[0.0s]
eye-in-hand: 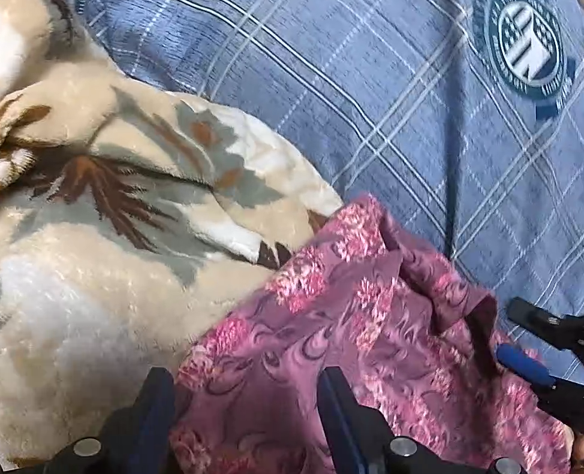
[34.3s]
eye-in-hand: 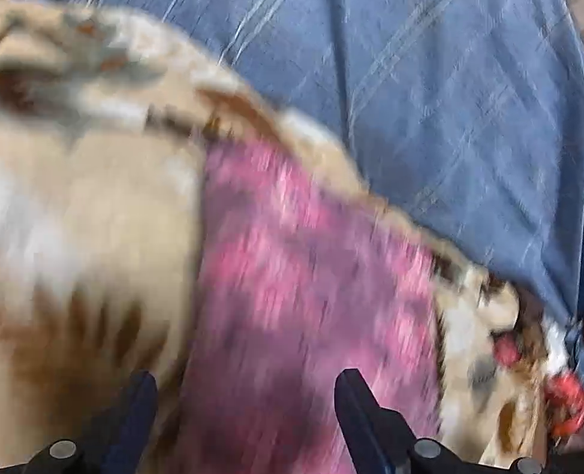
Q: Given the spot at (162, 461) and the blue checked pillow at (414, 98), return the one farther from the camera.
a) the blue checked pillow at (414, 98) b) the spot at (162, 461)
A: a
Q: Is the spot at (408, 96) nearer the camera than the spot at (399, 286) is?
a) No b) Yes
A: a
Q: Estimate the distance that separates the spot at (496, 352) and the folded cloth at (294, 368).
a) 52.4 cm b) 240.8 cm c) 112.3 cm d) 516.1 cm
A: a
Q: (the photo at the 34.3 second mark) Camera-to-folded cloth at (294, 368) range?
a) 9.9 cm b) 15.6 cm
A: b
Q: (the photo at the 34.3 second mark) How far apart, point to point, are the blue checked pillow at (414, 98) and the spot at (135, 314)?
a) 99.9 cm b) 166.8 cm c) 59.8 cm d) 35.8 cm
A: d
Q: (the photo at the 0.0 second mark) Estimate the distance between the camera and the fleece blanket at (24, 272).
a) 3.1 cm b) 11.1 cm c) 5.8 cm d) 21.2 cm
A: b
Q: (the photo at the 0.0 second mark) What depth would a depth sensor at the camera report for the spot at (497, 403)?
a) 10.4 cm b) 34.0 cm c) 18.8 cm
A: b
